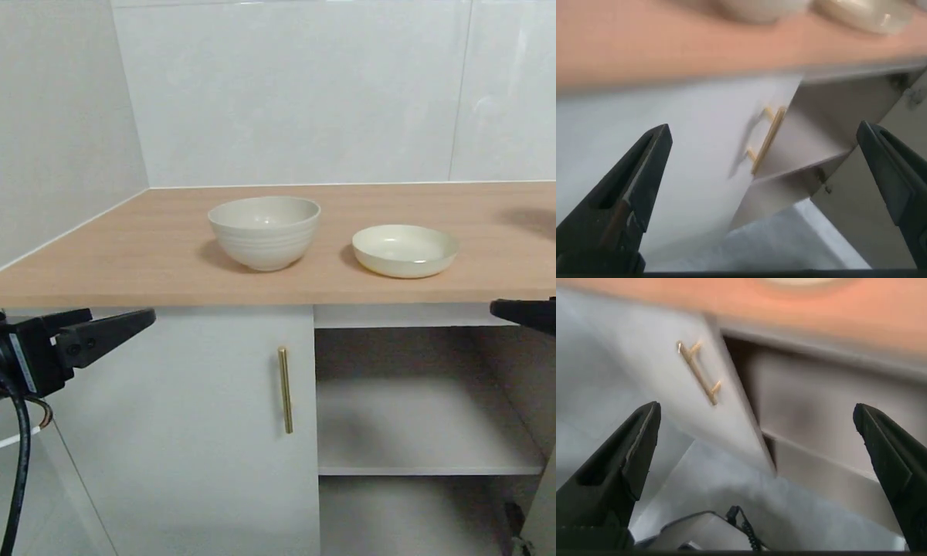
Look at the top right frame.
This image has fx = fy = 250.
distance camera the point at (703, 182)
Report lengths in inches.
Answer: ~16.1 inches.
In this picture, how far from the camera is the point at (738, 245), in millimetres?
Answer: ~879 millimetres.
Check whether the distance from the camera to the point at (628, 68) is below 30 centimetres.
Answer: Yes.
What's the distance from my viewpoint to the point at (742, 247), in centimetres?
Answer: ~87.6 centimetres.
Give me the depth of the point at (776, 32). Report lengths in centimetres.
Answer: ~24.6 centimetres.
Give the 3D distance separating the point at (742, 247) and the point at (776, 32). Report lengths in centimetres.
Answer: ~79.7 centimetres.
